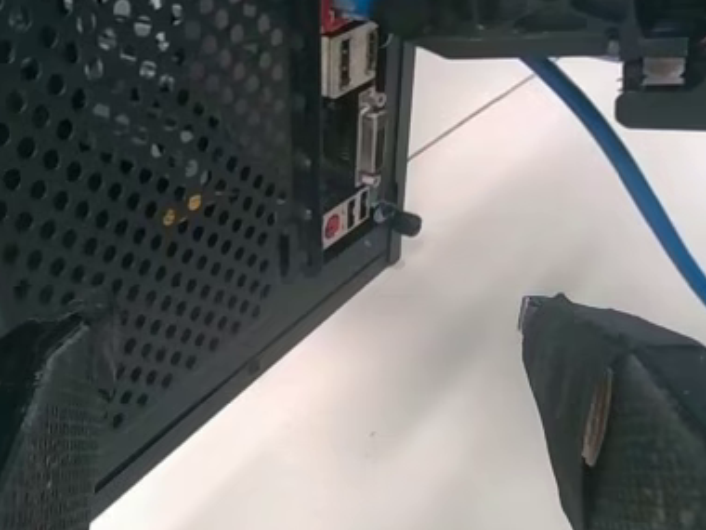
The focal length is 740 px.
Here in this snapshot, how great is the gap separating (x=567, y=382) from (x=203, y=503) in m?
0.16

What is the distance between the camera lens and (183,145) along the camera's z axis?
0.20 meters

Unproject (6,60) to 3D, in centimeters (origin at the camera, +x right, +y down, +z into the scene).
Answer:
(-7.2, -4.3, 14.5)

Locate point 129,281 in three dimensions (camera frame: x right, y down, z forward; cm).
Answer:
(-6.2, 0.5, 19.7)

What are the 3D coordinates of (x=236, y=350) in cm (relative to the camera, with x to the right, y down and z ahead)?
(-4.0, 3.0, 25.2)

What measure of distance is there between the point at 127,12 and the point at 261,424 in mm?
146

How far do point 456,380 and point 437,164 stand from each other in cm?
16.0

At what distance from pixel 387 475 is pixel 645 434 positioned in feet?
0.56

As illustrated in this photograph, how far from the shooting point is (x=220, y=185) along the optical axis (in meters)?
0.22

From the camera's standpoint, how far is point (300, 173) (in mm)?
248

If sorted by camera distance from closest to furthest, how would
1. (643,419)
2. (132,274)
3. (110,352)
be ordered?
1. (643,419)
2. (110,352)
3. (132,274)

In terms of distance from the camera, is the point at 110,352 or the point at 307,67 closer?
the point at 110,352

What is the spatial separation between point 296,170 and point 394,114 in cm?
5.8

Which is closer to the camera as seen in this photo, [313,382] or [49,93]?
[49,93]

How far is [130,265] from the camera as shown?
19.6 centimetres

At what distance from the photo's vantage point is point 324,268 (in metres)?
0.28

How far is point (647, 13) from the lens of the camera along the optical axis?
165mm

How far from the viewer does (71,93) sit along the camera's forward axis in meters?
0.16

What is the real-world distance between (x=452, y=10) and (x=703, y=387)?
142 mm

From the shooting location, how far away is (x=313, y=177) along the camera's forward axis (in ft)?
0.83

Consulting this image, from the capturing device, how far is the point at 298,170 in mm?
246

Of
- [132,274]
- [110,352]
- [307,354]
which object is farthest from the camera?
[307,354]

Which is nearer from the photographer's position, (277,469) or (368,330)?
(277,469)
